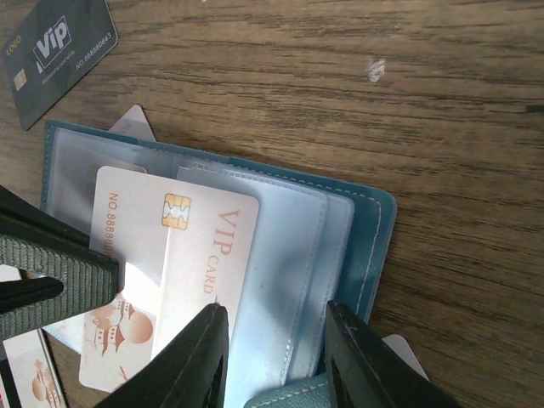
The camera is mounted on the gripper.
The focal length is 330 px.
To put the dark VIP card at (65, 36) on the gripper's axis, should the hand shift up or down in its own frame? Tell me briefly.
It's up in the gripper's frame.
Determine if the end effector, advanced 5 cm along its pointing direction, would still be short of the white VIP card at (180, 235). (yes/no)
no
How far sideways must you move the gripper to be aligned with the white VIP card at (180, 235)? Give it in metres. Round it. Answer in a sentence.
Seen from the wrist camera, the white VIP card at (180, 235) is offset from the fingertips by 0.03 m to the left.
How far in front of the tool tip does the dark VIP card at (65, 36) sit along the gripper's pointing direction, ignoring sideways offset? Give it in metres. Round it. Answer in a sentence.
Counting only the direction the gripper points, the dark VIP card at (65, 36) is ahead of the jaw tips by 0.11 m.
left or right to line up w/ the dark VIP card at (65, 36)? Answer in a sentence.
To grasp the dark VIP card at (65, 36), the jaws have to slide left.
